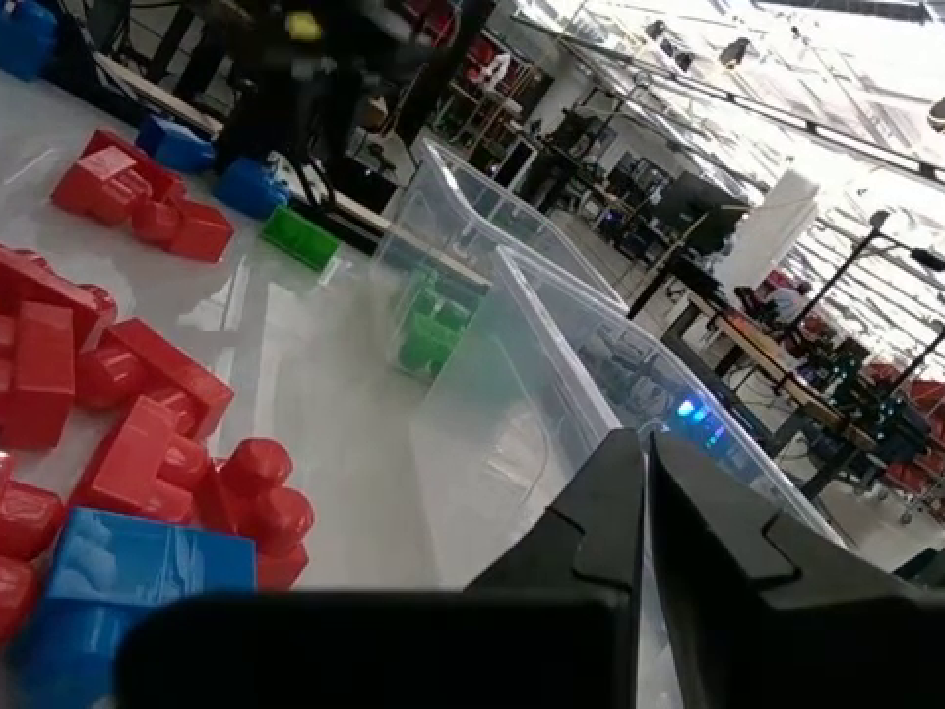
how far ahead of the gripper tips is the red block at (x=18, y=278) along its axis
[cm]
19.3 cm.

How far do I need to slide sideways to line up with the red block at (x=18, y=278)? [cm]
Left: 27.0 cm.

